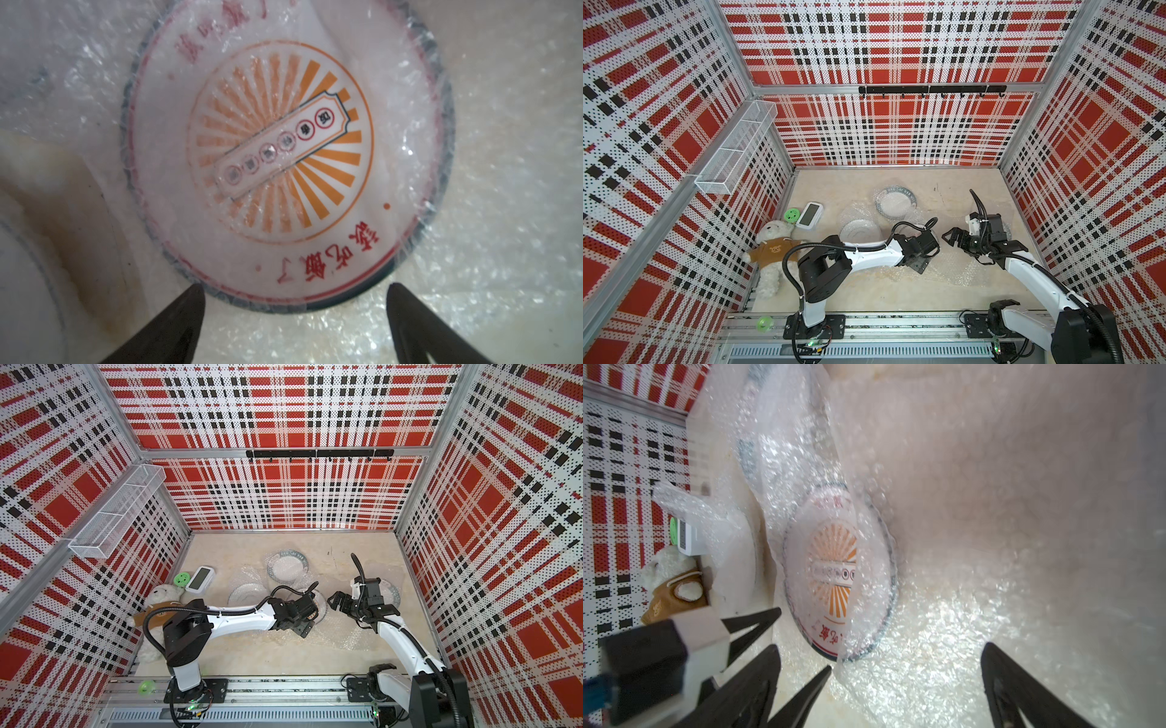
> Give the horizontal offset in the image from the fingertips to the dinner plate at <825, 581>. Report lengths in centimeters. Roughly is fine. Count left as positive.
6
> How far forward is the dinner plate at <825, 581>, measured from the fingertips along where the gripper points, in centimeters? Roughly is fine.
14
